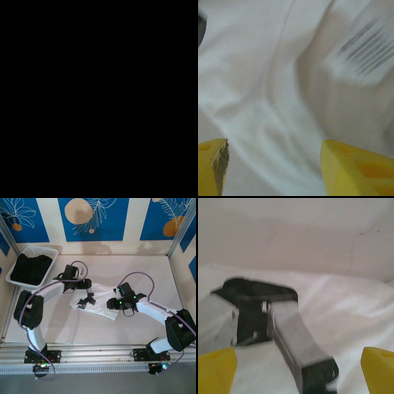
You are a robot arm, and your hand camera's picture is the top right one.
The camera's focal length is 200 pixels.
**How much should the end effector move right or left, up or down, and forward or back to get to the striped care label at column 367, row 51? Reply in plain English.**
6.2 cm to the right, 3.0 cm up and 5.6 cm forward to reach the striped care label at column 367, row 51.

